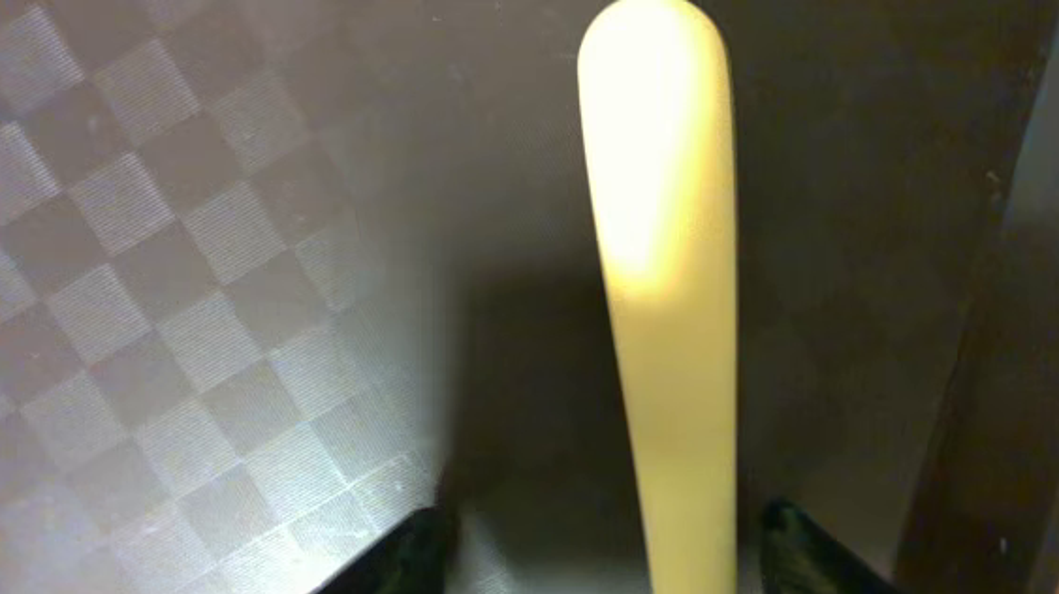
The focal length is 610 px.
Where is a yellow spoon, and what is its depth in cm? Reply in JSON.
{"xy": [653, 53], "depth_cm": 8.2}
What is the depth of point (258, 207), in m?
0.098
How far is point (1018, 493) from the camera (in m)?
0.099
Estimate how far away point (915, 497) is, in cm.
10.1
